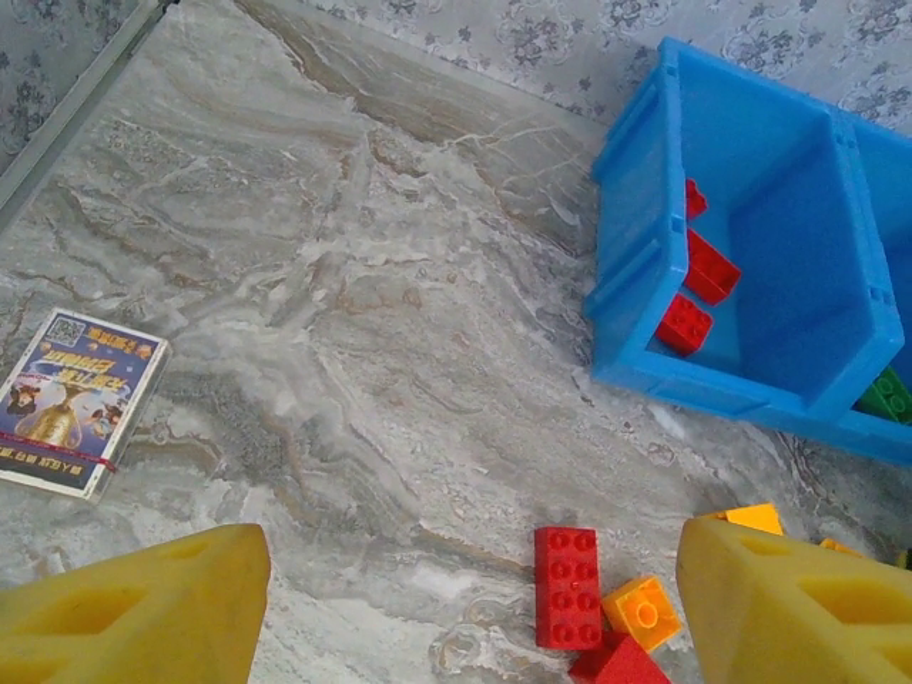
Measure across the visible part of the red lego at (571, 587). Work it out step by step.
True size ≈ 3.6 cm
Opposite edges: (537, 588), (599, 587)
Size in pixels = √((599 - 537)² + (588 - 587)²) = 62 px
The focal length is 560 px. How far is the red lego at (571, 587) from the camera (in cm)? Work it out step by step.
Distance = focal length · true size / size in pixels = 560 · 3.6 / 62 = 32.5 cm
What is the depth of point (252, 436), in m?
0.314
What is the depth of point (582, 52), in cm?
47.9
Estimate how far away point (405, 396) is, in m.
0.350
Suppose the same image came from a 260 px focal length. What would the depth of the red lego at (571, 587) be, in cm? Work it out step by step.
Distance = focal length · true size / size in pixels = 260 · 3.6 / 62 = 15.1 cm
